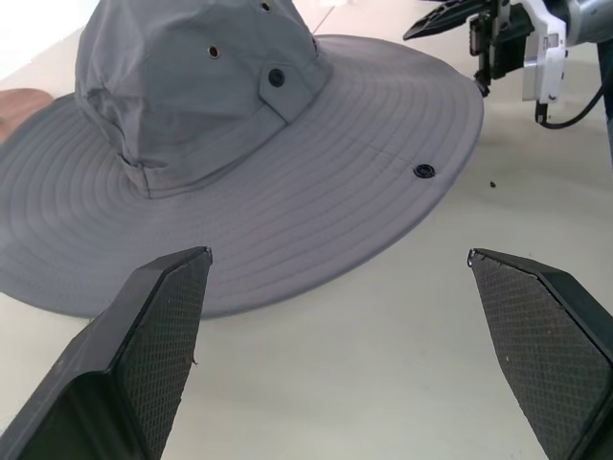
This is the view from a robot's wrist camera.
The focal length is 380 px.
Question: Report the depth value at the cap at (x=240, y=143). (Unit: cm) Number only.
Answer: 21.8

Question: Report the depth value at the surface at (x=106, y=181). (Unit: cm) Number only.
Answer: 22.7

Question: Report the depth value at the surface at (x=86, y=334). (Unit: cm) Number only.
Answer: 6.2

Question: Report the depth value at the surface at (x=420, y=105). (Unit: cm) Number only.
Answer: 21.6

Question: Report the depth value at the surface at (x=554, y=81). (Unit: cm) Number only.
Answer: 26.2

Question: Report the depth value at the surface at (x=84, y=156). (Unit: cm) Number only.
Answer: 23.8

